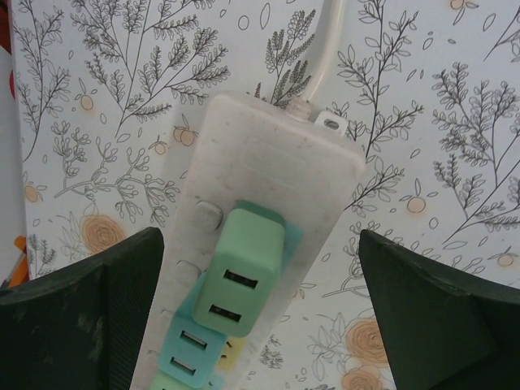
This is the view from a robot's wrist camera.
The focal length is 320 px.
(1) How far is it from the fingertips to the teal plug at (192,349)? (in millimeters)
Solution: Measured at the fingertips, my distance to the teal plug at (192,349) is 61 millimeters.
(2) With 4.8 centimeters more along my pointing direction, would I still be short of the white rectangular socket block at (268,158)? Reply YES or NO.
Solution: NO.
